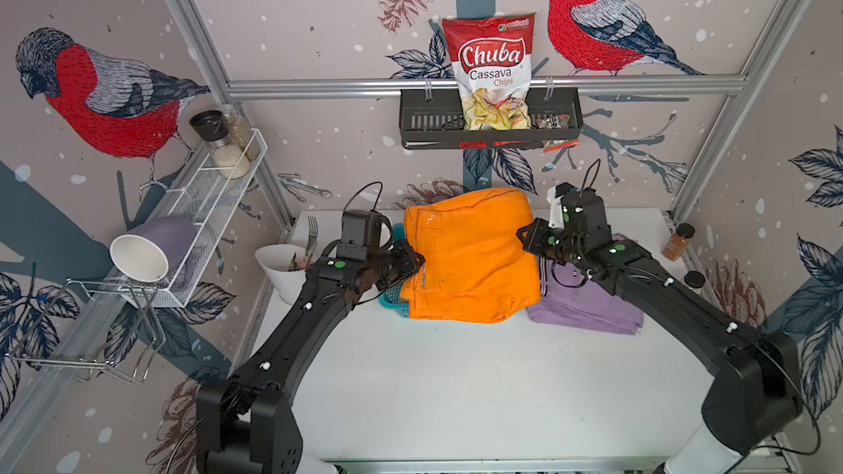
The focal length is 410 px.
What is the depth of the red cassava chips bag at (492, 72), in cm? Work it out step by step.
True size: about 16.0 cm
Endpoints: (454, 72), (531, 72)
Apparent size = 531 - 454 = 77 px
Depth = focal length * true size / apparent size = 410 * 16.0 / 77 = 85.2 cm
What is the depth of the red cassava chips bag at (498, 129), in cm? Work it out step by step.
True size: about 14.3 cm
Endpoints: (465, 130), (531, 128)
Apparent size = sqrt((531 - 465)^2 + (130 - 128)^2) = 66 px
Depth = focal length * true size / apparent size = 410 * 14.3 / 66 = 88.8 cm
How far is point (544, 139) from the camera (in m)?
0.913
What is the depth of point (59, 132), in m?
0.599
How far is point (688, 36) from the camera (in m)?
0.900
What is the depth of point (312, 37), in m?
0.894
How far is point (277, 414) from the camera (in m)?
0.422
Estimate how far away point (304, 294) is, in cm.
55.7
